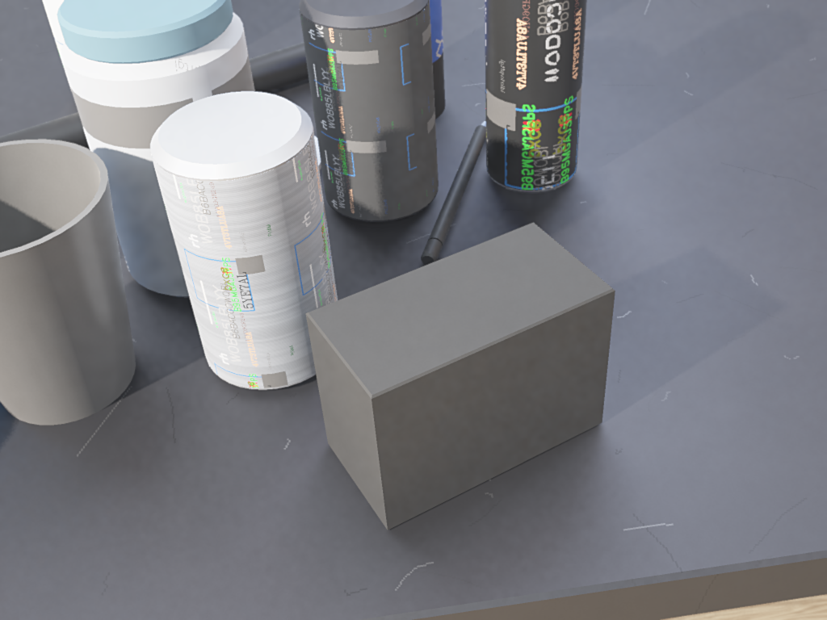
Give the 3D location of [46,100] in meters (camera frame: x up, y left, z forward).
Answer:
(0.147, 0.258, 0.683)

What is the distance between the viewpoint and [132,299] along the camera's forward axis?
0.508 meters

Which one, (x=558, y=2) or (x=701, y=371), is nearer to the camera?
(x=701, y=371)

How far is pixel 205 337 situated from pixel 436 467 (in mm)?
130

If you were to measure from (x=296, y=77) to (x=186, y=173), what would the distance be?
1.028 ft

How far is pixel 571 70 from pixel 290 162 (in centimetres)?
19.9

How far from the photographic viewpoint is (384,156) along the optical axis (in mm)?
513

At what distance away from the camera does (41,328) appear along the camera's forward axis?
397 mm

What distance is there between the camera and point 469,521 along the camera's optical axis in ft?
1.271

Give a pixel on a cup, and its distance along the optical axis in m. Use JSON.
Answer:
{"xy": [60, 285], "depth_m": 0.389}

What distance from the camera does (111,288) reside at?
418 millimetres

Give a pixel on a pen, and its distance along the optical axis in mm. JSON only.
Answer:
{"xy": [454, 196], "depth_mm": 548}

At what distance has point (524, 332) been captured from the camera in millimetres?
359

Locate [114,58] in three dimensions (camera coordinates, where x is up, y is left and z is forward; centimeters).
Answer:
(10.8, 12.8, 41.6)

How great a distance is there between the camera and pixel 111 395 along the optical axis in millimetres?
447

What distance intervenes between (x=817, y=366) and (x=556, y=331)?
14.9 centimetres

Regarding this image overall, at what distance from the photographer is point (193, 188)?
0.376m

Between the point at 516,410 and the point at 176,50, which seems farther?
the point at 176,50

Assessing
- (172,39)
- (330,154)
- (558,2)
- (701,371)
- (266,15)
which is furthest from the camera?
(266,15)
